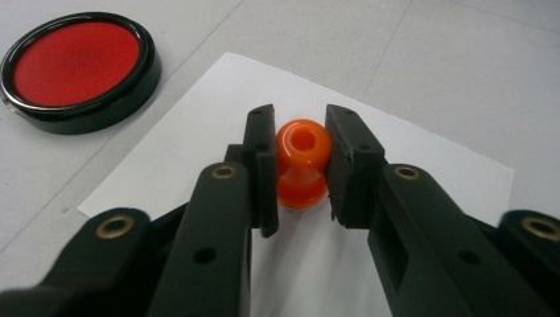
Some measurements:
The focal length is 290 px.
Operator: Camera distance of the white paper sheet at (423, 159)?
Robot: 124 millimetres
Operator: How distant is the surface at (33, 243) from the white paper sheet at (423, 159)?
Robot: 158 millimetres
Operator: Roughly how much farther back than the red disc at (78, 64) is the surface at (385, 35)?
Robot: 28 millimetres
Operator: Tell me how much more distant the surface at (176, 70) is than the surface at (33, 243).
Robot: 41 millimetres
Operator: Report the depth value at the surface at (486, 65).
Robot: 151 millimetres
Operator: Estimate the distance between the camera and the surface at (456, 41).
Robot: 159 millimetres
Operator: distance from the red disc at (78, 64) to the surface at (176, 70)?
Robot: 43 millimetres
Operator: Let me know the depth of the surface at (486, 82).
Robot: 145 millimetres
